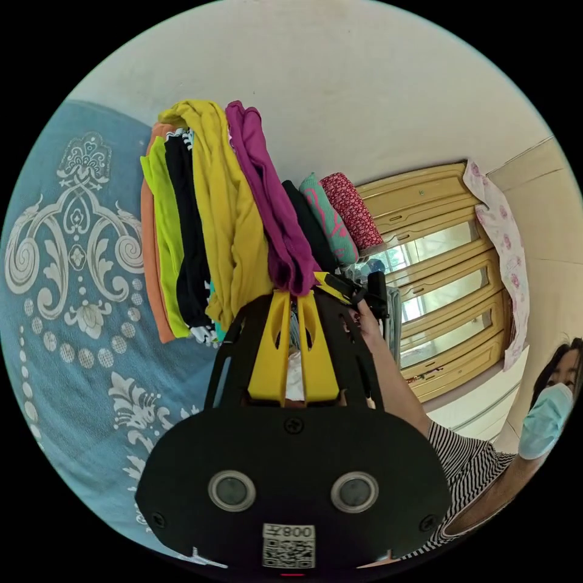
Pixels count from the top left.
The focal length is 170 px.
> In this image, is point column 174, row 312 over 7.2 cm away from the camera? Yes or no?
yes
